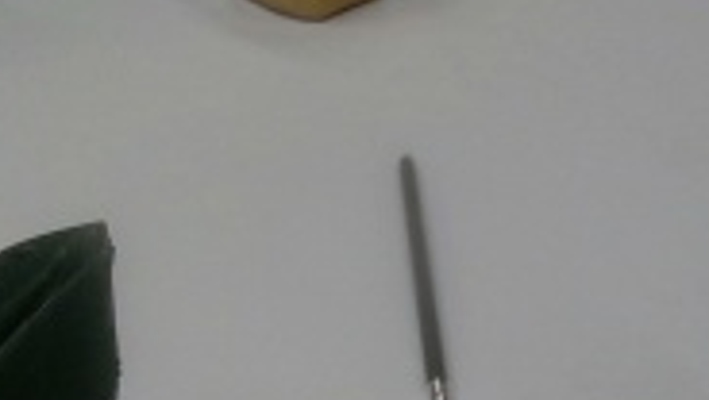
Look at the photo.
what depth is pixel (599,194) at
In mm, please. I'd estimate 305 mm.
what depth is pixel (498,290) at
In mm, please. I'd estimate 266 mm.
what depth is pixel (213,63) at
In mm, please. I'd estimate 398 mm.
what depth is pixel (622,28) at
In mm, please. I'd estimate 409 mm.
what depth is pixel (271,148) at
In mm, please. I'd estimate 339 mm.
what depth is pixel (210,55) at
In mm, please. I'd estimate 405 mm.
